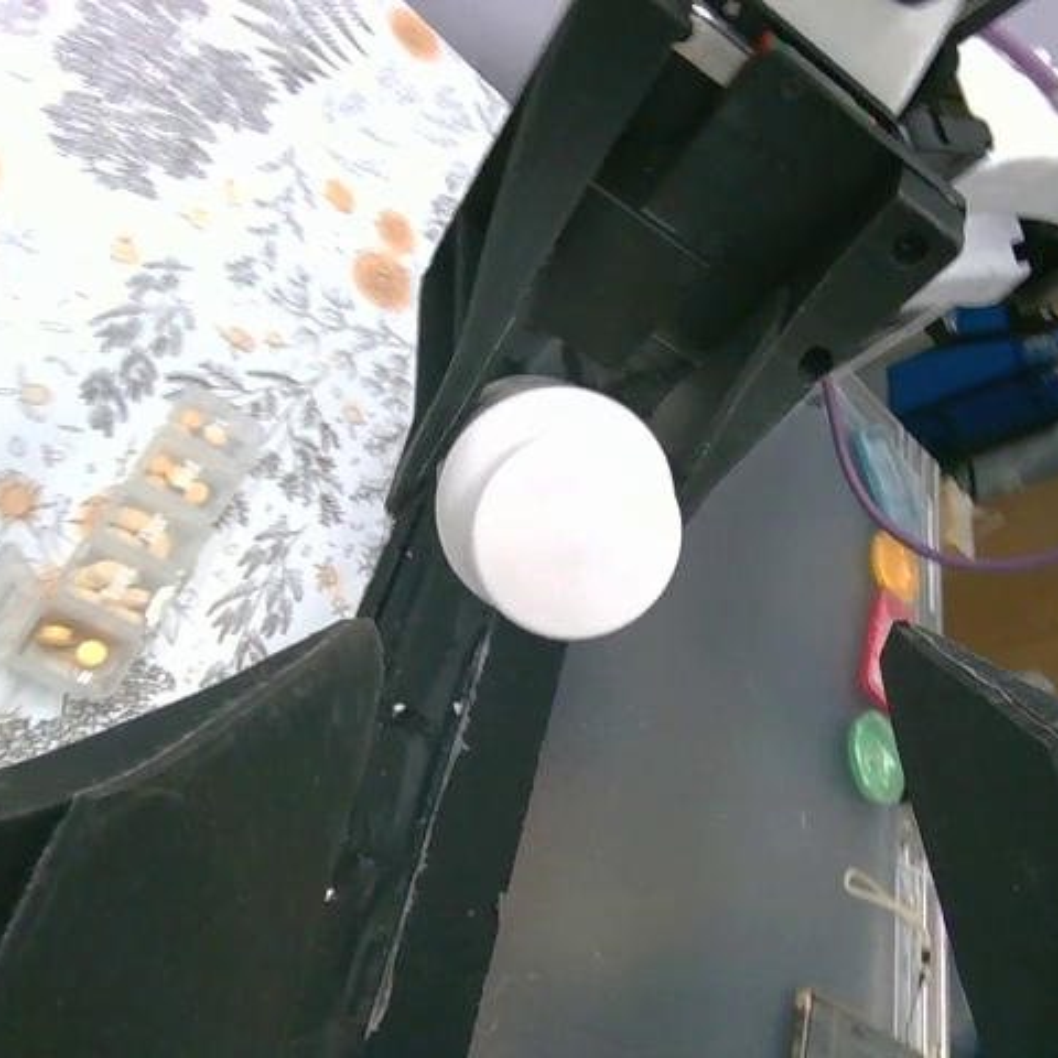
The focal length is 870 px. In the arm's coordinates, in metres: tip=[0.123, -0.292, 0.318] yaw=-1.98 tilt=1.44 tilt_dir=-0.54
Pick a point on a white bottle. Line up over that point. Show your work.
White bottle: pixel (556, 494)
Where the gripper would land: (105, 841)
Gap right in the image ~ -0.014 m, after correcting for the viewing angle (in raw pixels, the point is right of the landing spot)
Gap up in the image ~ 0.025 m
Image right, in the arm's axes = (cos(yaw), sin(yaw)) = (cos(-1.98), sin(-1.98)) = (-0.398, -0.917)
Image up, in the arm's axes = (-sin(yaw), cos(yaw)) = (0.917, -0.398)
Move = gap right * image right + gap up * image up = -0.014 * (-0.398, -0.917) + 0.025 * (0.917, -0.398) = (0.028, 0.003) m
Target = tip + move = (0.123, -0.292) + (0.028, 0.003) = (0.151, -0.289) m
Length of the move = sqrt(0.028**2 + 0.003**2) = 0.028 m
Lined up before the move (within 0.02 m)? 0.028 >= 0.02, so no
